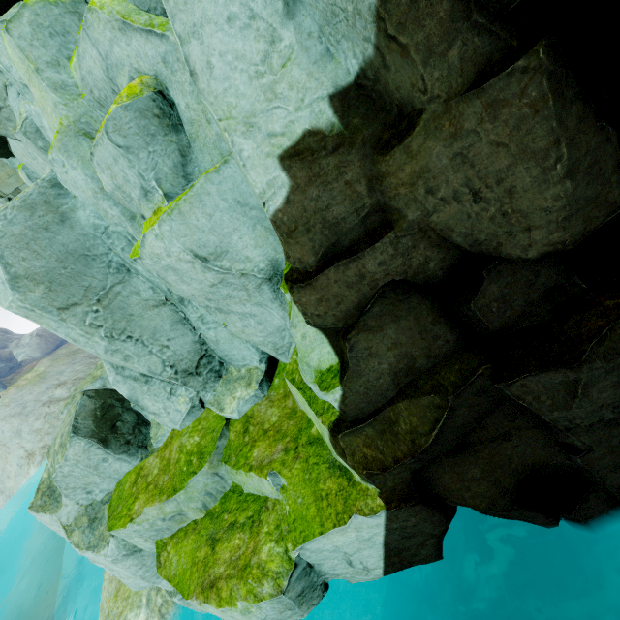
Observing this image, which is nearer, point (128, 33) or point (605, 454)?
point (605, 454)

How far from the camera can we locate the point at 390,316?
3.22 meters

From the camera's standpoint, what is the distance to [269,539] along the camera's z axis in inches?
177

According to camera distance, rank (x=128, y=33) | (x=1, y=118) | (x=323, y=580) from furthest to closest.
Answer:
(x=1, y=118) → (x=323, y=580) → (x=128, y=33)

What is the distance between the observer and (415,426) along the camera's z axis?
3473 mm

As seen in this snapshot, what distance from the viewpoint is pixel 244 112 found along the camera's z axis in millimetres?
2637

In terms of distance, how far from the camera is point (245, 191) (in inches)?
158

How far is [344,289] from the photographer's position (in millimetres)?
3184

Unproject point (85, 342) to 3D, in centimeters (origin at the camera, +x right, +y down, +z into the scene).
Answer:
(-398, 58, 550)

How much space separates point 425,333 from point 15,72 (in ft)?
26.5

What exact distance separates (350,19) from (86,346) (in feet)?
19.9

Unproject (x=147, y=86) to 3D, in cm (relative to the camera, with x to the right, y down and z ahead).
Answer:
(-197, -271, 376)

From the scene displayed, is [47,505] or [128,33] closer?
[128,33]

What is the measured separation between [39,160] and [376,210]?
9827mm

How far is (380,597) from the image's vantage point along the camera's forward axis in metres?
5.80

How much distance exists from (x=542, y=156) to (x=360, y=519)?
14.1 feet

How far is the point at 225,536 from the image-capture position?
5121mm

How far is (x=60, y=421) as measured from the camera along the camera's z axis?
100 ft

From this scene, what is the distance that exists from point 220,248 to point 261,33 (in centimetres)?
228

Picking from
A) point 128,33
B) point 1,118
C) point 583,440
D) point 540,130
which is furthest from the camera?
point 1,118

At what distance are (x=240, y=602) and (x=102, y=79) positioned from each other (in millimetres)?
7447

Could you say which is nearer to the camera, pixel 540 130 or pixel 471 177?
pixel 540 130

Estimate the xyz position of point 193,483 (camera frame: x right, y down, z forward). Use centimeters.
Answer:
(-216, 322, 574)
